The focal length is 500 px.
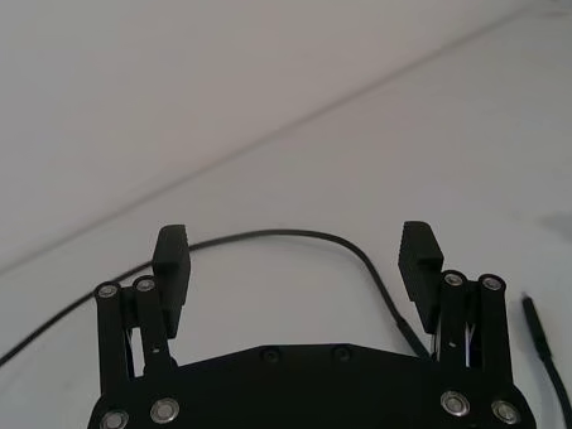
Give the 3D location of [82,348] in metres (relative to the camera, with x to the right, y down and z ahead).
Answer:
(-0.142, 0.094, 0.348)

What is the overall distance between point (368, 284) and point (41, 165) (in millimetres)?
289

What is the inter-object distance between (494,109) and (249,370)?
18.06 inches

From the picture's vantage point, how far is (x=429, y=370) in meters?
0.108

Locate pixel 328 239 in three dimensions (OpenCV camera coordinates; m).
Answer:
(0.032, 0.018, 0.379)

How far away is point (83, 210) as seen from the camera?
454 millimetres

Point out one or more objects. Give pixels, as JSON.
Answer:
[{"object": "cable", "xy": [3, 361]}]

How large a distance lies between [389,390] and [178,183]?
429mm

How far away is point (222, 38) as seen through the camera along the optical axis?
0.472 meters

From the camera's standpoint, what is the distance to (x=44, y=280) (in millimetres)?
418

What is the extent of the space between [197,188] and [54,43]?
18.2 cm

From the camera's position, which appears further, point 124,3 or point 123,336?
point 124,3

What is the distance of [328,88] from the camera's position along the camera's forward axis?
0.572 m

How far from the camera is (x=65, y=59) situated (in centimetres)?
39.5

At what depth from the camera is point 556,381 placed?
0.245 meters

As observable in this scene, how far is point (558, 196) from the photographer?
359 millimetres

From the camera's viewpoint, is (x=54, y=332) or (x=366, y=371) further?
(x=54, y=332)
